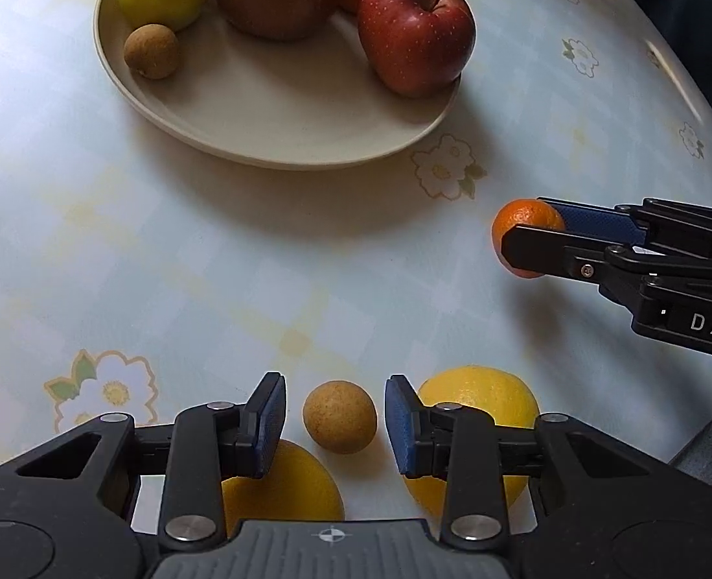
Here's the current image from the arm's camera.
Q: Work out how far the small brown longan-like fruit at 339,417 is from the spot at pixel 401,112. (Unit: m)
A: 0.160 m
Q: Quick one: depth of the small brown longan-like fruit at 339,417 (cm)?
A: 17.1 cm
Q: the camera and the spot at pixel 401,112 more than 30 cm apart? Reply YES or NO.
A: NO
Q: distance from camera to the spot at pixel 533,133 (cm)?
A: 29.0 cm
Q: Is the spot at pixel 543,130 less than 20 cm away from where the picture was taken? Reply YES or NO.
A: NO
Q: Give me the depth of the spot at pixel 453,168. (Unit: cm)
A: 25.6 cm
